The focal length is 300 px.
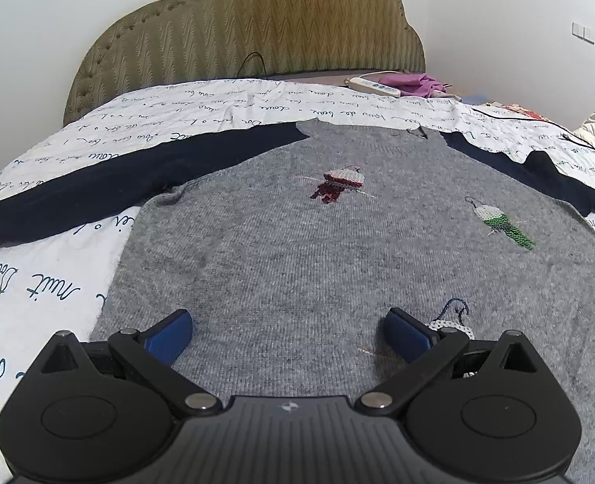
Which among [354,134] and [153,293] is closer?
[153,293]

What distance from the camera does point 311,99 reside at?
19.42 inches

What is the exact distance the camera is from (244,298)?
144 mm

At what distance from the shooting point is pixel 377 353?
0.124 m

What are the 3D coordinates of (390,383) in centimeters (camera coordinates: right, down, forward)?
(2.3, 3.5, 6.6)

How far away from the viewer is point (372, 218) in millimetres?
209

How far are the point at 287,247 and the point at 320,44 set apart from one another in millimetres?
1244

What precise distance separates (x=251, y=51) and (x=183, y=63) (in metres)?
0.265

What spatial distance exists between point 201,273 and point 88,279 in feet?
0.238

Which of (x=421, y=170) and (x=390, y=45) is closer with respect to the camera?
(x=421, y=170)

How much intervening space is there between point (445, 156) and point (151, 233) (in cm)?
32.1

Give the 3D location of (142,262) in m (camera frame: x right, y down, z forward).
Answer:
(-0.088, 0.012, 0.155)

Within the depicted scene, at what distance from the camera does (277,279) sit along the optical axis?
156mm

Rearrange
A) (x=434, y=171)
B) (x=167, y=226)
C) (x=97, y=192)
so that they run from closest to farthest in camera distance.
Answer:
(x=167, y=226) < (x=97, y=192) < (x=434, y=171)

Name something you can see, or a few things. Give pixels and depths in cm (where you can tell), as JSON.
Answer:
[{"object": "white bedcover", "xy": [45, 295], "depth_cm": 13.0}, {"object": "grey sweater", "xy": [293, 263], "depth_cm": 16.6}, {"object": "chevron weave", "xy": [253, 35], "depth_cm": 86.7}, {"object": "plain white wall", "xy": [493, 15]}]

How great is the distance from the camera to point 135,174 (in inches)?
9.09

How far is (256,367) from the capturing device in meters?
0.117

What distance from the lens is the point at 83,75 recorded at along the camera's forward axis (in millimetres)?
576
